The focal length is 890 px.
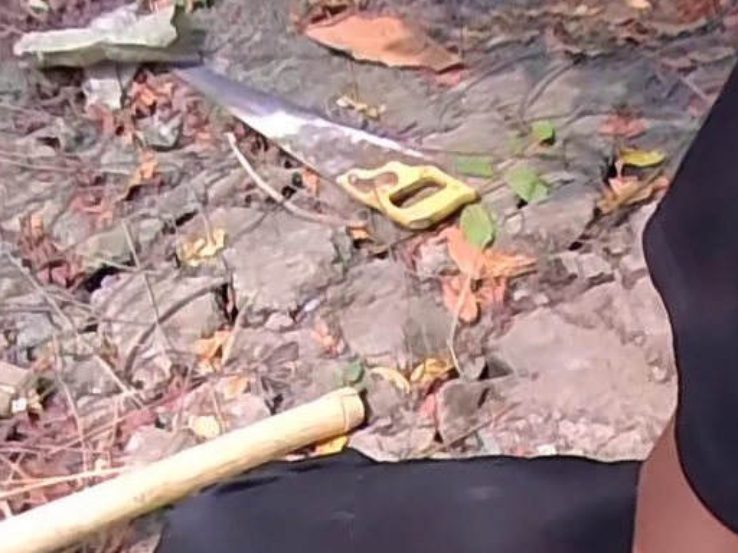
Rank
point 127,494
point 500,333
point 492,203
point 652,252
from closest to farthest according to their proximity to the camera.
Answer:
point 652,252 < point 127,494 < point 500,333 < point 492,203

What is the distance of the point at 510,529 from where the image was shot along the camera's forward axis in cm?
39.2

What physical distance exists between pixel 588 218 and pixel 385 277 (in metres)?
0.263

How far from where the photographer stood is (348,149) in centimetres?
116.2

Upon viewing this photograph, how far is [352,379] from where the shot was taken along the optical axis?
0.910 m

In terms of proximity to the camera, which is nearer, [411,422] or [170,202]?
[411,422]

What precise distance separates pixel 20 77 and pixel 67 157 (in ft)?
0.771

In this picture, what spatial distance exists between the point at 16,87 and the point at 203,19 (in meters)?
0.322

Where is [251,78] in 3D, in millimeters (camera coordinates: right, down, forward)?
(-177, -298, 1331)

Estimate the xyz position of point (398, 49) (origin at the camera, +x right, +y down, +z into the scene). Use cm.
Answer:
(4.5, -34.9, 136.3)

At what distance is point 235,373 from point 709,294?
2.252 feet

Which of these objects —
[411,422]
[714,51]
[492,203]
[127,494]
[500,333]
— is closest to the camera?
[127,494]

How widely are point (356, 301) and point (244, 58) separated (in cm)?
54.7

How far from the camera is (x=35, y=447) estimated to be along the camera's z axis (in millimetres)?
851

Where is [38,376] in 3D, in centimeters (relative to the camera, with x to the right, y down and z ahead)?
(-33.3, 10.1, 89.2)

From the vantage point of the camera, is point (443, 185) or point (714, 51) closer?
point (443, 185)

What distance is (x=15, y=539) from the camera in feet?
2.324

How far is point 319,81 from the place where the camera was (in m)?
1.324

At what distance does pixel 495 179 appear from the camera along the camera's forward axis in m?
1.118

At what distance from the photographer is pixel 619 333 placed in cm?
96.5

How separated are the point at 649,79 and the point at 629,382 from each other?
56.5 cm

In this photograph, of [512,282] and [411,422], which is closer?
[411,422]

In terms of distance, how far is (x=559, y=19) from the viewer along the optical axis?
1.421 m
